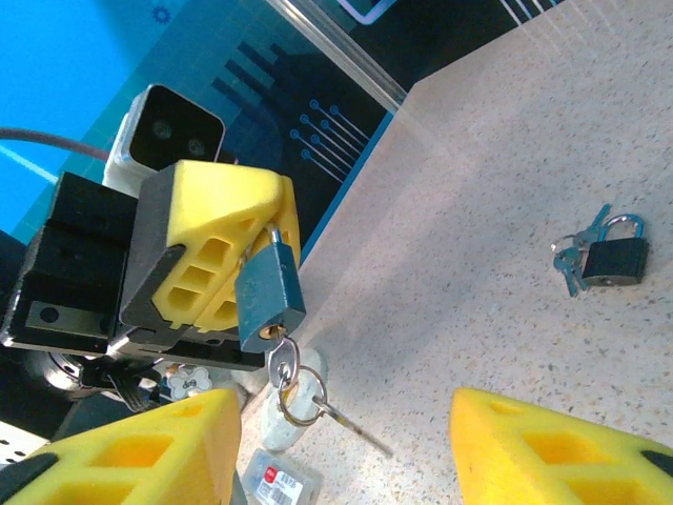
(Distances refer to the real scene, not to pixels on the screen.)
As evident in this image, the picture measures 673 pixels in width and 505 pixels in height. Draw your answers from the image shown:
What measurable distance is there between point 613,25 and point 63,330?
51.4 cm

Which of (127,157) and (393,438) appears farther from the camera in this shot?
(393,438)

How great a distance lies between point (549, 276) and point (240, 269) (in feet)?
0.790

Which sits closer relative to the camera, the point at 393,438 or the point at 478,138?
the point at 393,438

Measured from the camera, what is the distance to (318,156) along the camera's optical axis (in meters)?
0.821

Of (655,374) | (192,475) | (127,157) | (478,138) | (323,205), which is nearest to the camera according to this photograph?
(192,475)

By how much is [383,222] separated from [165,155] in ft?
1.305

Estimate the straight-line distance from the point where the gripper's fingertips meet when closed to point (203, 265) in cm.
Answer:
7.1

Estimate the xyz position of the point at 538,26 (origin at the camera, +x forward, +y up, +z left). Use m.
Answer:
(0.524, 0.296, -0.258)

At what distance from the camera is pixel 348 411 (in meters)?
0.394

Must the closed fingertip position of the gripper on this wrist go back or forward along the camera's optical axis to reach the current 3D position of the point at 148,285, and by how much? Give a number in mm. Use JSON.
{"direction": "forward", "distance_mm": 41}

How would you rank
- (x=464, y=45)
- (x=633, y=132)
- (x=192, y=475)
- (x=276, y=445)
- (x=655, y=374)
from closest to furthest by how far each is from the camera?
(x=192, y=475) < (x=655, y=374) < (x=633, y=132) < (x=276, y=445) < (x=464, y=45)

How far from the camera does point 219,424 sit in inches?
3.15

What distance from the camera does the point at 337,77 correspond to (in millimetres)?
825

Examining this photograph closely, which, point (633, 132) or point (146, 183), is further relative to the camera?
point (633, 132)

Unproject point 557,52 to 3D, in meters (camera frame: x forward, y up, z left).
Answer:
(0.453, 0.228, -0.245)

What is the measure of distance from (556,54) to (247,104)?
51.6 cm

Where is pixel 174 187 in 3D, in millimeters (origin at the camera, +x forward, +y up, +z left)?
(138, 23, 55)

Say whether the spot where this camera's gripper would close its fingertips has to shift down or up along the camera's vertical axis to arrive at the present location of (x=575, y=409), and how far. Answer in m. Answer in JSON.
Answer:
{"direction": "down", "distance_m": 0.052}

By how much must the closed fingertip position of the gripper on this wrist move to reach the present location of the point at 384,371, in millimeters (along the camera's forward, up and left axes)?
(291, -73, -42)

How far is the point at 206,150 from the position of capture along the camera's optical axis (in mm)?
212

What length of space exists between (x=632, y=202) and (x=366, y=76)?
0.651m

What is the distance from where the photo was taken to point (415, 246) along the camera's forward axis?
18.35 inches

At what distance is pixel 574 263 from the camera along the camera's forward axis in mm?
282

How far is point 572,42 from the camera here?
44.1cm

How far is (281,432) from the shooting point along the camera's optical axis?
448 mm
